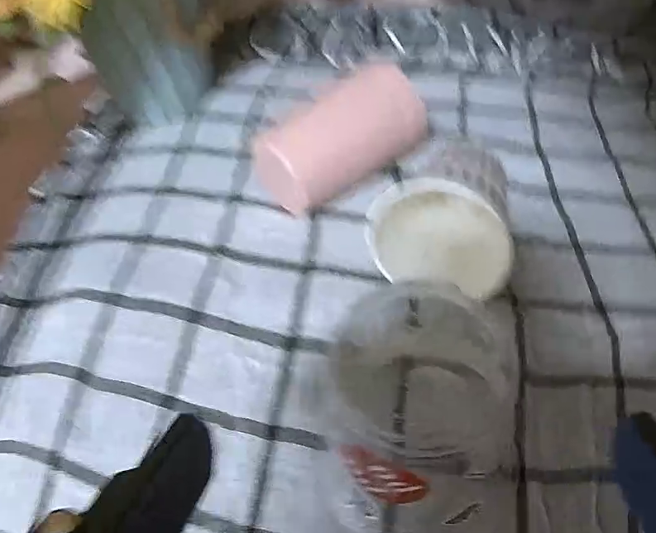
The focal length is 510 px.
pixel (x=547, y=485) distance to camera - 204mm.
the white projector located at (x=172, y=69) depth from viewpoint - Not visible.
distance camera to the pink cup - 317mm.
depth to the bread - No bread in view.
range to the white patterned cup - 246mm.
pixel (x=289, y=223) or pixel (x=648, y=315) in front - Pixel (x=648, y=315).
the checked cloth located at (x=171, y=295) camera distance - 302mm.
